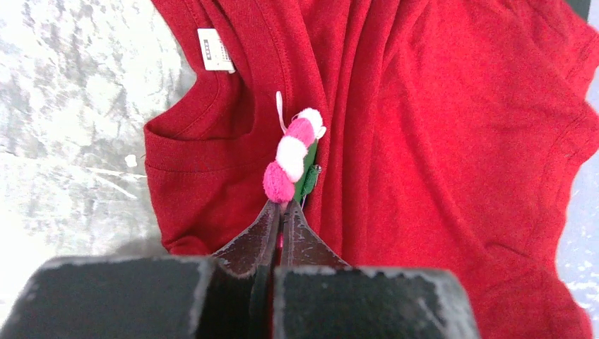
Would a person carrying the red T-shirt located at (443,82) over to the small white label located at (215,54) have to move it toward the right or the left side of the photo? left
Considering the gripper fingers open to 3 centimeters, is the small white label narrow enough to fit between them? Yes.
